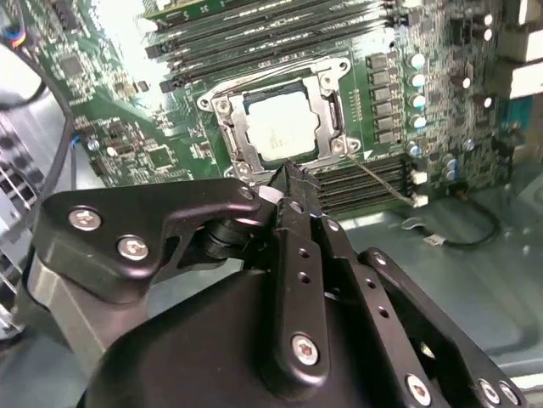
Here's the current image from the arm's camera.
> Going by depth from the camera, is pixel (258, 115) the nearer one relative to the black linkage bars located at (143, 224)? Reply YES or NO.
NO
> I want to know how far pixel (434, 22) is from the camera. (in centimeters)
Roughly 20.3 cm from the viewpoint.
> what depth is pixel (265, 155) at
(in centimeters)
Depth: 23.9 cm.
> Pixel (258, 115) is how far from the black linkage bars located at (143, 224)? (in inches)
Close to 6.3 in.
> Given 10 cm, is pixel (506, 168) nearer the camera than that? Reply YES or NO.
NO
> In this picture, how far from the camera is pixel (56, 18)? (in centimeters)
Somewhere near 19.9 cm.
